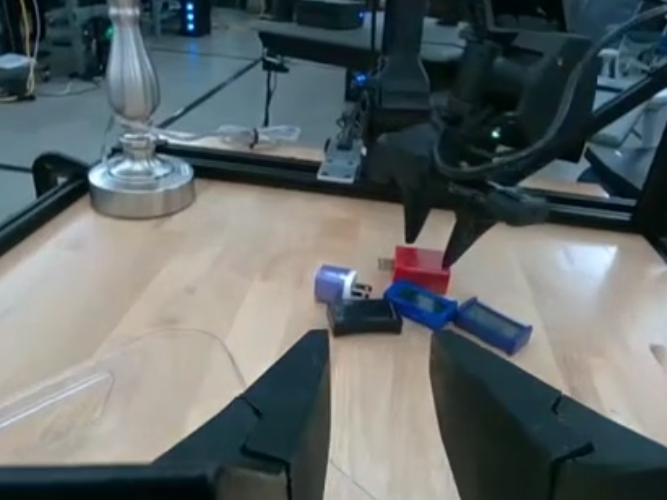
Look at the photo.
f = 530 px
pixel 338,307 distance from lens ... 18 inches
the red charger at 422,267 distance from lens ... 20 inches
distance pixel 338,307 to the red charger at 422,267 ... 4 inches
